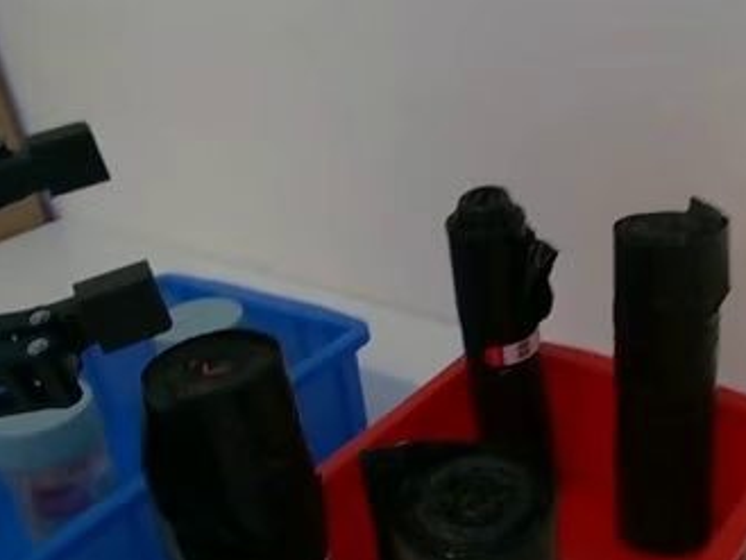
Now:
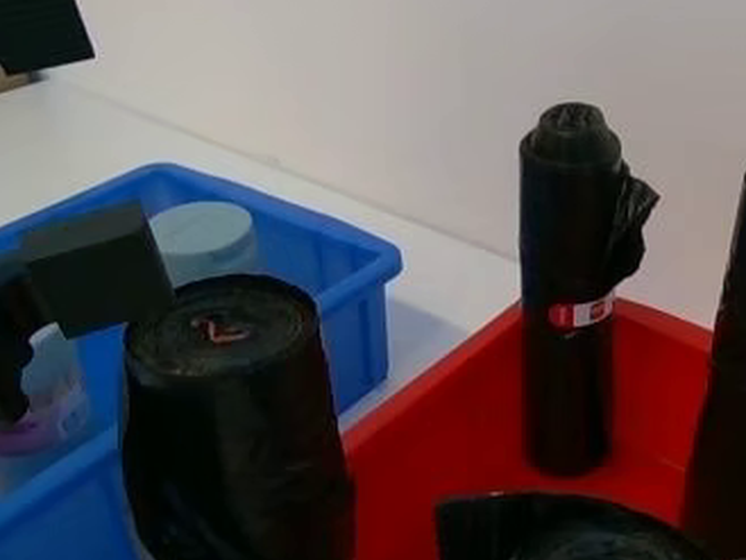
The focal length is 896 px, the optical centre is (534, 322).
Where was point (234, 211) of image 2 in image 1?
[228, 305]
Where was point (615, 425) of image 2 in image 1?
[558, 451]
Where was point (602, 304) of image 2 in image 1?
[526, 345]
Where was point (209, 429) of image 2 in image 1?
[207, 437]
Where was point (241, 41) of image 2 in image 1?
[227, 167]
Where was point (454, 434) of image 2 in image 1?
hidden
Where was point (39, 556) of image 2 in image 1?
out of view
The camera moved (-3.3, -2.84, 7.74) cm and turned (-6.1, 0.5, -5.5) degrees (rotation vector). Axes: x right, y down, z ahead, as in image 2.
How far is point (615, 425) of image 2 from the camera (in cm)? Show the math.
Match in image 1: (558, 451)
Lens distortion: small
Without the rotation = (558, 451) rotated by (6.1, -0.5, 5.5) degrees = (542, 356)
Shift in x = 542 - 615 = -73 px
Pixels from centre = 542 - 534 = 8 px
Depth = (focal length * move right - pixels from centre * move ahead) / shift = (896 * (-3.3) - 8 * 7.74) / (-73) = (-2956.8 - 61.92) / (-73) = -3018.72 / (-73) = 41.4 cm
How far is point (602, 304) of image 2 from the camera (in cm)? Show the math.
Match in image 1: (526, 345)
Lens distortion: small
Without the rotation = (526, 345) rotated by (6.1, -0.5, 5.5) degrees = (521, 248)
Shift in x = 521 - 602 = -81 px
Pixels from centre = 521 - 534 = -13 px
Depth = (focal length * move right - pixels from centre * move ahead) / shift = (896 * (-3.3) - (-13) * 7.74) / (-81) = (-2956.8 - (-100.62)) / (-81) = -2856.18 / (-81) = 35.3 cm
